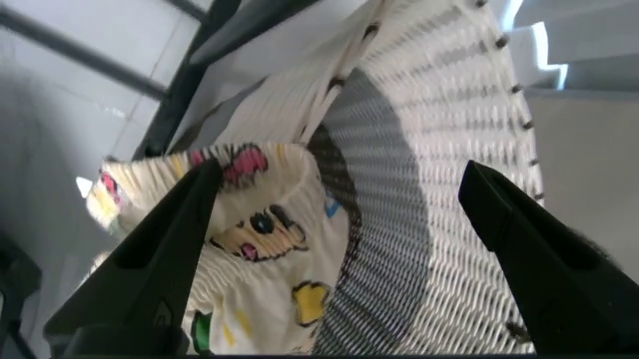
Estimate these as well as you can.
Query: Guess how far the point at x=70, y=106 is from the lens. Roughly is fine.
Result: Looks like 0.46 m.
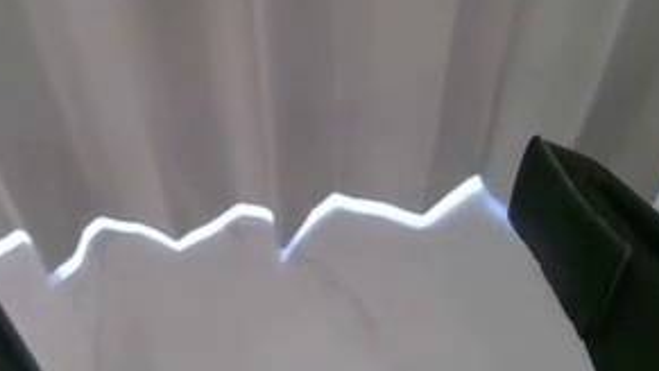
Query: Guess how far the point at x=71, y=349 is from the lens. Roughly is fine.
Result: Looks like 1.11 m.
